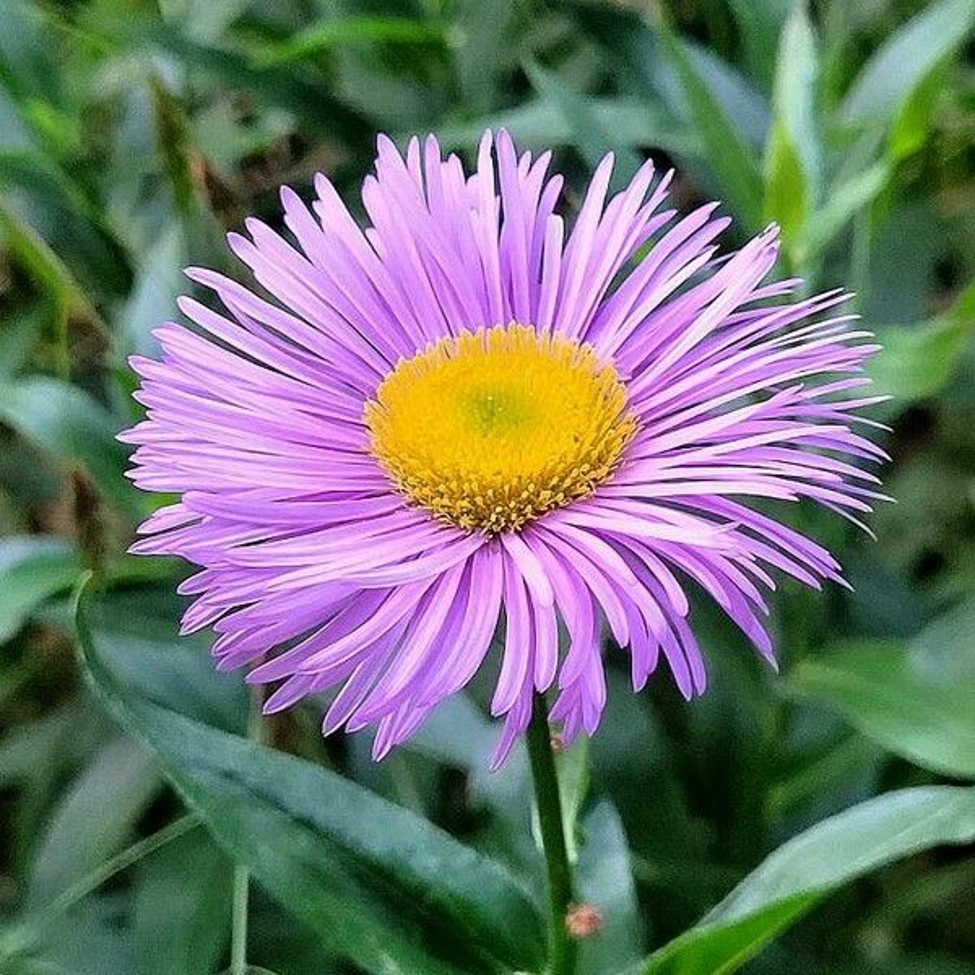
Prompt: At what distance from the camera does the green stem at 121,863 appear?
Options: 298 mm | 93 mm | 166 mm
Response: 166 mm

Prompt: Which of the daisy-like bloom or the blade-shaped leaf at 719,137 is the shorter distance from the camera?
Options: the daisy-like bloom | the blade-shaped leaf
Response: the daisy-like bloom

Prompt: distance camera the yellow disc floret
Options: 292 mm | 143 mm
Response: 143 mm

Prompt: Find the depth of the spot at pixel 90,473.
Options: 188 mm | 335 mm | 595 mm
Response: 188 mm

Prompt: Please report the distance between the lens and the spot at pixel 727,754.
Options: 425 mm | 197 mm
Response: 197 mm

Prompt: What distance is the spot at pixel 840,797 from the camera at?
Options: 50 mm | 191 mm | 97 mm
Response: 191 mm

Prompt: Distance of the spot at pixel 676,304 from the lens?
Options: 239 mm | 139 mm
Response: 139 mm

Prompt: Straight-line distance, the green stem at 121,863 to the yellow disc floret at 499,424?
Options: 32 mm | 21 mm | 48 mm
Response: 48 mm

